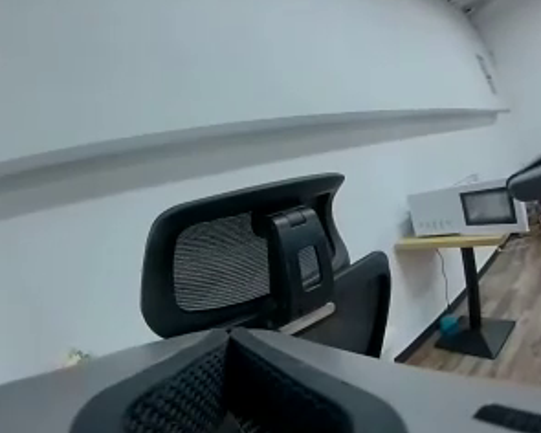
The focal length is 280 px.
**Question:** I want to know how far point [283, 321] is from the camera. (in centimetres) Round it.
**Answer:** 31

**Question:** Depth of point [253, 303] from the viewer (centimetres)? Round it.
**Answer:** 35

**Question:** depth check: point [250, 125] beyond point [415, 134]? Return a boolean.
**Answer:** false

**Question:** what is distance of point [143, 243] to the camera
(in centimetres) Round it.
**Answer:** 95

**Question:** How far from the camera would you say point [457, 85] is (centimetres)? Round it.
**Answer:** 233

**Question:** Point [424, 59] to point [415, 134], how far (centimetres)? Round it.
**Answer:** 73

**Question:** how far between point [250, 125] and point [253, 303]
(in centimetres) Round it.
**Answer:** 91

